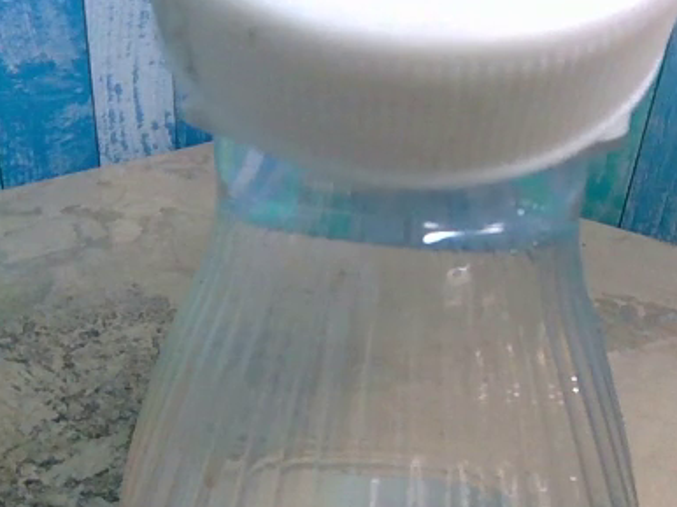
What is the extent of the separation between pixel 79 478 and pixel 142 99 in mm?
474

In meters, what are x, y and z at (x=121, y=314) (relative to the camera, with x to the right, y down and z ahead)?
(-0.123, 0.035, 0.394)

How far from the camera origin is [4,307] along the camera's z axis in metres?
0.39

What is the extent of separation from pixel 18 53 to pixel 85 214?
0.15m

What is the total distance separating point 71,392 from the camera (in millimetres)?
323

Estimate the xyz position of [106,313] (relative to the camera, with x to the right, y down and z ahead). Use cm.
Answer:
(-13.2, 3.4, 39.4)

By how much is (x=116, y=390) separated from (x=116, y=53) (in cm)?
40.5

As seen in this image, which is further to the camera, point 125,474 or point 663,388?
point 663,388

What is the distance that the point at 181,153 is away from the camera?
69.2 cm

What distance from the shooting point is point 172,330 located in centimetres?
37.0

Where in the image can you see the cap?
(421, 14)

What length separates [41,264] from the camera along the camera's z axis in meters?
0.44

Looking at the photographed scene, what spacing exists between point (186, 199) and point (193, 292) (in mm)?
193

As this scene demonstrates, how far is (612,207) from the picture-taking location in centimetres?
66.9

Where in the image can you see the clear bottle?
[369,472]

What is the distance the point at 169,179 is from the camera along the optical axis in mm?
616

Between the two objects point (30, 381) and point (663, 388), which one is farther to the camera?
point (663, 388)

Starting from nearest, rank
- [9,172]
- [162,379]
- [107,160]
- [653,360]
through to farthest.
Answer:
[162,379] < [653,360] < [9,172] < [107,160]

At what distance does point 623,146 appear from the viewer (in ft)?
2.12
